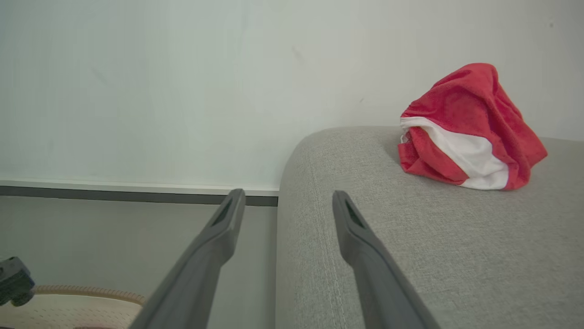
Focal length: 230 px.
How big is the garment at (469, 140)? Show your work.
Actual span ~ 13.0 cm
Edges: (415, 174), (518, 110)
Span in the image = sqrt((518 - 415)**2 + (174 - 110)**2) = 121 px
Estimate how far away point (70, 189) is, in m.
0.607
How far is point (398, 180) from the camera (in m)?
0.249
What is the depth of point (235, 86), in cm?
47.5
